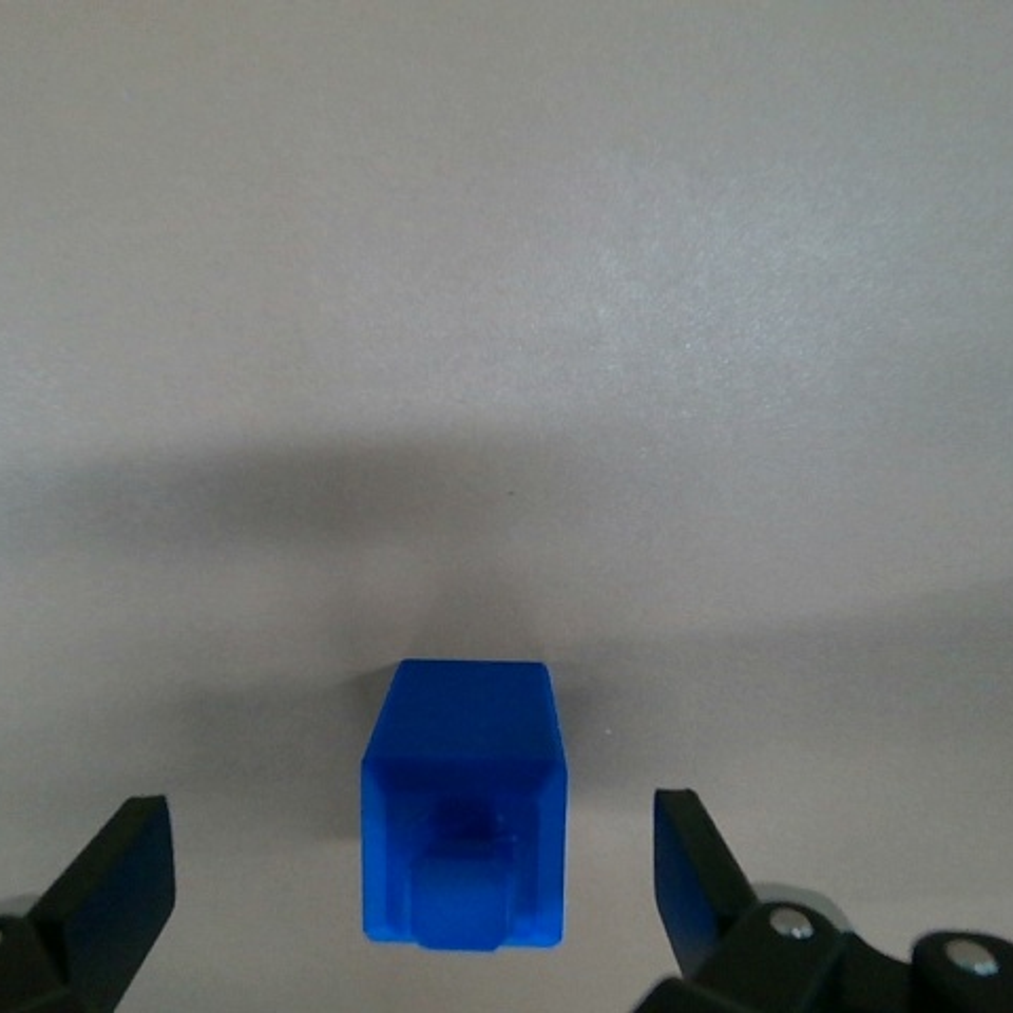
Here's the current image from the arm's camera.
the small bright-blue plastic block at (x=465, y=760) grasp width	4 cm
